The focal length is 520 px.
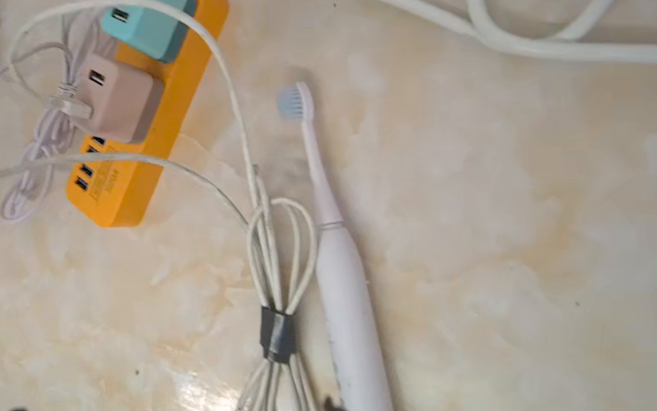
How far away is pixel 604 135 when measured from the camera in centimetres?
26.3

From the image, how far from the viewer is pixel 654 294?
26.0cm

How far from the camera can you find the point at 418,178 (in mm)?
285

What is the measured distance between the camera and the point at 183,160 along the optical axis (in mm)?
326

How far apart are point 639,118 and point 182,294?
244mm

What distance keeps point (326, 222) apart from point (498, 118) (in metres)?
0.092

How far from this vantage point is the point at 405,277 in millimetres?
288

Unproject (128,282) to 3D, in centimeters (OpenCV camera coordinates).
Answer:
(-13.7, 5.0, 34.0)

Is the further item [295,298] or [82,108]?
[295,298]

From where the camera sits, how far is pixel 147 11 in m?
0.251

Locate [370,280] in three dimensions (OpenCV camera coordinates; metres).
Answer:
(0.017, 0.035, 0.293)

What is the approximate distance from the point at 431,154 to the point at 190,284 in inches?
6.26

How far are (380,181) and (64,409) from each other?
0.901ft

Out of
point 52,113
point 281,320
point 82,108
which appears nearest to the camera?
point 82,108

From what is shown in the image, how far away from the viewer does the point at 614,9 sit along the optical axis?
261mm

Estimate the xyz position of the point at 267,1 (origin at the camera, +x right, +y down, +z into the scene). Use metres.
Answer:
(-0.037, -0.115, 0.308)

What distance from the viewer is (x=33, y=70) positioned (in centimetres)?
37.0

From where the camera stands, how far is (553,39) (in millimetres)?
261

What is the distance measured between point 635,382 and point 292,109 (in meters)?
0.180

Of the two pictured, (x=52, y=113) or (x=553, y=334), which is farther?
(x=52, y=113)

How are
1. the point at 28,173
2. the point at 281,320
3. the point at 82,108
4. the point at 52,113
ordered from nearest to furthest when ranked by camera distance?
the point at 82,108
the point at 281,320
the point at 52,113
the point at 28,173

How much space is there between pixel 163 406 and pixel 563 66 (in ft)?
0.928
